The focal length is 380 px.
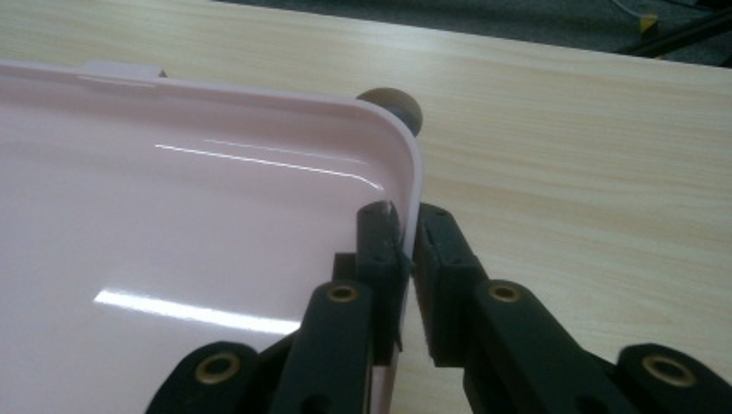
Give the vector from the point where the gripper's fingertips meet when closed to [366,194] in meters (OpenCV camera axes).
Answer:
(-0.008, -0.014, 0.048)

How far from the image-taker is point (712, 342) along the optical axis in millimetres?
187

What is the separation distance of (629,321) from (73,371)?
24.8 cm

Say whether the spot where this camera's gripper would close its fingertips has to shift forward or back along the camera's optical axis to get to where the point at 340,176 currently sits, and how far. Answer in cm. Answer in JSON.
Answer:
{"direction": "forward", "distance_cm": 5.1}

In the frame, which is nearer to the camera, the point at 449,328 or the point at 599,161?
the point at 449,328

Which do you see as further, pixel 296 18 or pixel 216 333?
pixel 296 18

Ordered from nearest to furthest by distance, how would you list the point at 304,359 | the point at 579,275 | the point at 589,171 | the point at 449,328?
1. the point at 304,359
2. the point at 449,328
3. the point at 579,275
4. the point at 589,171

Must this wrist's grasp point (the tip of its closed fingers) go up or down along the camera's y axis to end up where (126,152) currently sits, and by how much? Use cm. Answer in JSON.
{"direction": "up", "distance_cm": 3.4}

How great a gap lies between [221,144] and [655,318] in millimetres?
234

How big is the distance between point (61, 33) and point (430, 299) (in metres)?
0.36

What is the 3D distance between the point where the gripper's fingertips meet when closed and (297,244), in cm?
5.6

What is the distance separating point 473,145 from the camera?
236mm

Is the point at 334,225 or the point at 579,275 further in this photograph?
the point at 579,275

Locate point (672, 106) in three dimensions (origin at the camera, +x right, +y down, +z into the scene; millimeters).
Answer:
(198, -66, 239)

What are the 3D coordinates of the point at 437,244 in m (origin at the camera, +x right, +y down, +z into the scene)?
(0.017, 0.008, 0.085)

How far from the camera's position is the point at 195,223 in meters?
0.16

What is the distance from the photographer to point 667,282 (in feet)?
0.65

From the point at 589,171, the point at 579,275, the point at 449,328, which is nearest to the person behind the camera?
the point at 449,328

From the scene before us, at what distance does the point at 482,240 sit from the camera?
0.701ft

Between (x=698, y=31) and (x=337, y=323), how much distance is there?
1.14m

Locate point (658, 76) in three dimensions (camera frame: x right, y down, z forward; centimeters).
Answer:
(19.6, -8.8, 24.7)

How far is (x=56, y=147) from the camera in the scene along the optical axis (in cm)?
17.3

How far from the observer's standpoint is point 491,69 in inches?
10.13

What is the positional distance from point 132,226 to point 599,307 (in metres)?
0.23

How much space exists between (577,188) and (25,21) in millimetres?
428

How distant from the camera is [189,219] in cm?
16.1

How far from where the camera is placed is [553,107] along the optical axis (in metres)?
0.24
